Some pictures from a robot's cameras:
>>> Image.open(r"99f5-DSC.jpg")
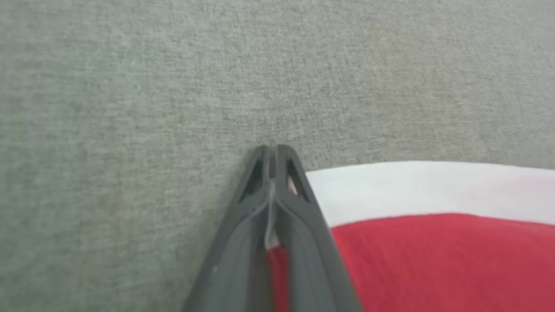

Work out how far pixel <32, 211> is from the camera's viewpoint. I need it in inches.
2.7 inches
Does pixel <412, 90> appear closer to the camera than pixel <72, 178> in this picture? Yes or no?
no
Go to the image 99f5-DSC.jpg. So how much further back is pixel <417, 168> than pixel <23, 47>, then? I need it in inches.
1.5 inches
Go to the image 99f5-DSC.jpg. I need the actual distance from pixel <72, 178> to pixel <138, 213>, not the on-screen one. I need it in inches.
0.7 inches
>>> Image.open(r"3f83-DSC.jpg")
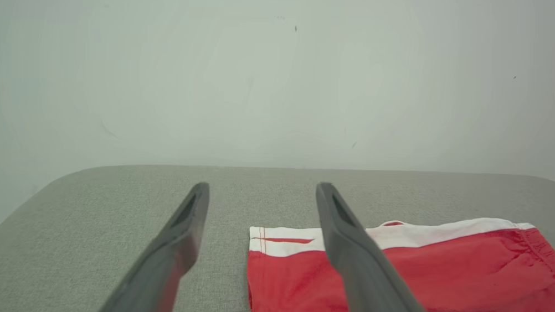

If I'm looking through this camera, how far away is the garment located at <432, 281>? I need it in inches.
9.2 inches
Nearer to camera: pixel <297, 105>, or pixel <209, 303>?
pixel <209, 303>
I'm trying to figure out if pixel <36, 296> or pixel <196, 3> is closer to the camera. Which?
pixel <36, 296>
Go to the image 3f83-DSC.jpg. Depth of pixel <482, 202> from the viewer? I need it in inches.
17.1 inches
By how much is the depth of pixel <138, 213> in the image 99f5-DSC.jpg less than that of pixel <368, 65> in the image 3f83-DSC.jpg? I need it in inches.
20.9 inches
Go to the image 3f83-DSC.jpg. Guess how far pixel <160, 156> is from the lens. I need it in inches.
24.0 inches
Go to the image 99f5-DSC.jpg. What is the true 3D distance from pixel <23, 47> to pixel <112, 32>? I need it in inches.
0.9 inches
